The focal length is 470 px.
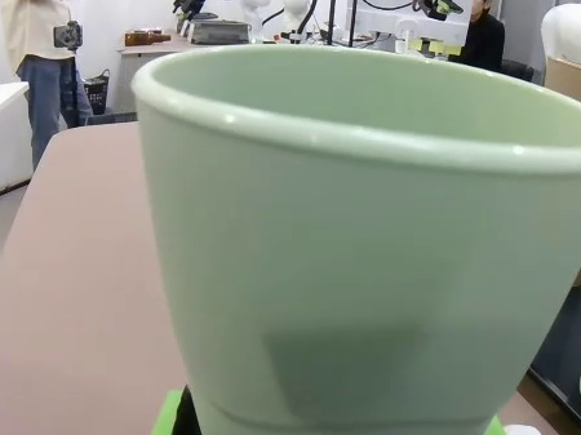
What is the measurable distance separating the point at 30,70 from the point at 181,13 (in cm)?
74.0

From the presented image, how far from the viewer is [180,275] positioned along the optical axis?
6.5 cm

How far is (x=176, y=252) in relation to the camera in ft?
0.21

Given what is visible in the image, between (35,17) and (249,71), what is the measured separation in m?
1.91

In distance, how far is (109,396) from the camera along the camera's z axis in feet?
0.66

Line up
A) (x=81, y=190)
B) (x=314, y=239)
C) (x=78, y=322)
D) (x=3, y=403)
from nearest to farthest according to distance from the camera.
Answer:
(x=314, y=239)
(x=3, y=403)
(x=78, y=322)
(x=81, y=190)

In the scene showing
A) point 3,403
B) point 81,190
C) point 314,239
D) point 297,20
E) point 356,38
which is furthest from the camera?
point 356,38

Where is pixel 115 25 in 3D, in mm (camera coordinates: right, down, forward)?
(-1016, -1100, 2413)

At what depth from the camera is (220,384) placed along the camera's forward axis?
71 mm

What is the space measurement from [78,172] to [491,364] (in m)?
0.46

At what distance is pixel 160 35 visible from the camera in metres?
1.74

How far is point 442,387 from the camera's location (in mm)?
63

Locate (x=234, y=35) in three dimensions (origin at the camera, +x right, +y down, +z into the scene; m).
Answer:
(-0.239, -0.747, 1.825)

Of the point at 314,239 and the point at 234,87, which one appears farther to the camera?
the point at 234,87

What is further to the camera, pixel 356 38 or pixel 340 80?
pixel 356 38

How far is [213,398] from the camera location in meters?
0.07

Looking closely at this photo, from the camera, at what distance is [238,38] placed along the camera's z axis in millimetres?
1830

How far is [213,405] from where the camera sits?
7.6cm

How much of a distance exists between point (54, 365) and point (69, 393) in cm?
2.2

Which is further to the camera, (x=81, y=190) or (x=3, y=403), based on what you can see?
(x=81, y=190)

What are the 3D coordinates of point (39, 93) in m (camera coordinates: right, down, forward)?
(-1.027, -0.506, 1.678)

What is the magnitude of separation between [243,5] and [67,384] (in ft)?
8.12

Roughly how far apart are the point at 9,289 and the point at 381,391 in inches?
11.27
